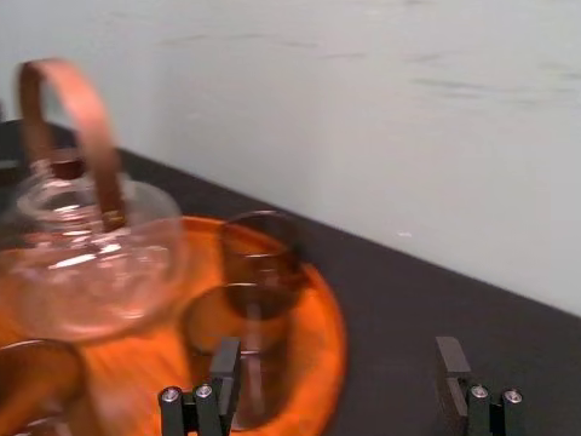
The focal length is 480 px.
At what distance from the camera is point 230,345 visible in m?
0.173

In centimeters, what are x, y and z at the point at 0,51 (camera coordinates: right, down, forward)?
(-52.6, -30.4, 88.9)

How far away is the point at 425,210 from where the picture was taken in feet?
1.451

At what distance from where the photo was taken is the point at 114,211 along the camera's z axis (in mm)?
315

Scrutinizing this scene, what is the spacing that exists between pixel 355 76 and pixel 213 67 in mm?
193

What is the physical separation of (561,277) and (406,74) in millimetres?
216

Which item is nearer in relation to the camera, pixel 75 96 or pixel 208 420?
pixel 208 420

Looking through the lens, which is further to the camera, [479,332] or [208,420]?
[479,332]

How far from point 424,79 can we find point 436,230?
140mm

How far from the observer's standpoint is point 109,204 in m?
0.310

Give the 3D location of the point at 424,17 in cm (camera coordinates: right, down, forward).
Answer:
(10.9, -16.3, 37.6)

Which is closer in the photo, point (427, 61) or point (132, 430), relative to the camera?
point (132, 430)

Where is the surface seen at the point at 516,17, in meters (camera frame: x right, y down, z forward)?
(0.165, -0.146, 0.333)

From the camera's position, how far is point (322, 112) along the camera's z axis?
47.6 cm

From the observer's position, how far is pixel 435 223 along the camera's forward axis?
44.1cm

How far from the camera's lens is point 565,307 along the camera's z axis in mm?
388

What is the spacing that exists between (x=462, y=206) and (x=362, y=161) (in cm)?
10.7

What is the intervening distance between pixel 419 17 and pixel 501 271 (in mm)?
231

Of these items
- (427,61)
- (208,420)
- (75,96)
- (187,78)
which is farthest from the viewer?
(187,78)

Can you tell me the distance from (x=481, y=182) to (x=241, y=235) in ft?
0.678

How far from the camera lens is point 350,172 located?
482mm

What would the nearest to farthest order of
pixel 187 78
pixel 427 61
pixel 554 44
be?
pixel 554 44 < pixel 427 61 < pixel 187 78

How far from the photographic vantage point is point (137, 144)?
715mm
